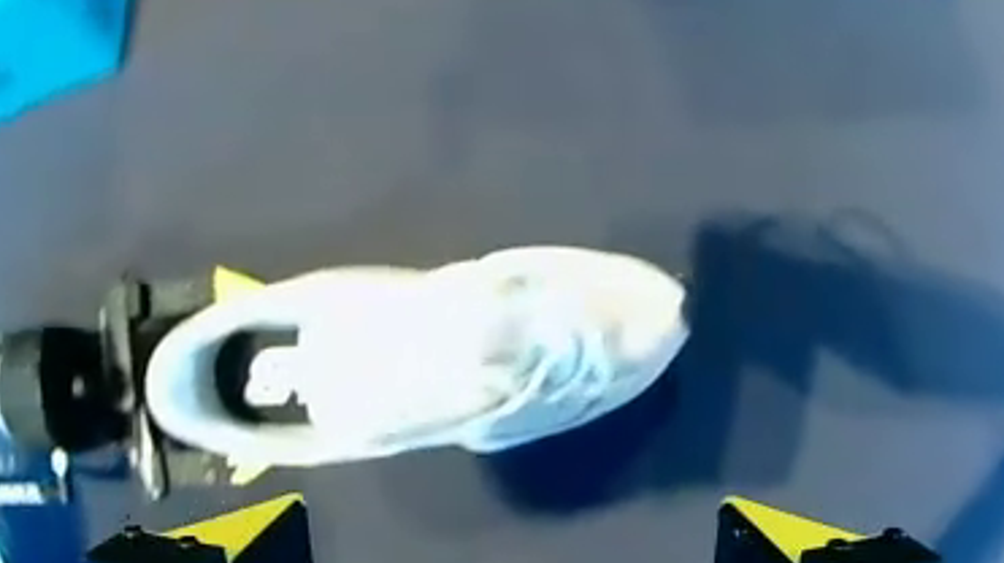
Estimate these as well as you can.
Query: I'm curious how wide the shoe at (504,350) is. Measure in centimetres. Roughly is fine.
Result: 8cm
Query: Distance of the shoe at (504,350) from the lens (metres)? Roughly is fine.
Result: 0.26m
